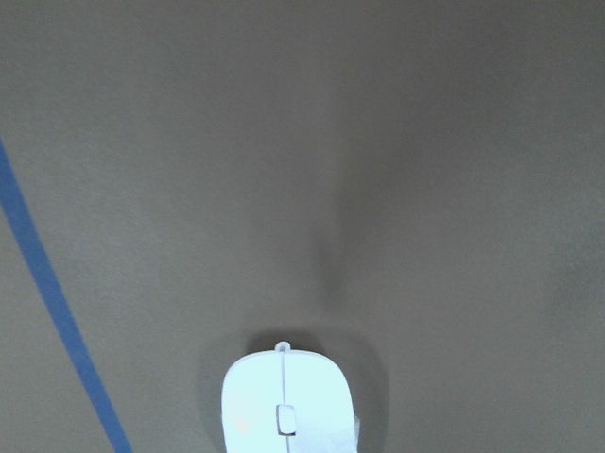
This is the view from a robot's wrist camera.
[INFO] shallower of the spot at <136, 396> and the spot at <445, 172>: The spot at <445, 172>.
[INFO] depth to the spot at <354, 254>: 0.176 m.
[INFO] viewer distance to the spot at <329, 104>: 0.148 m.
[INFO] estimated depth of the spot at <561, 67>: 0.139 m.
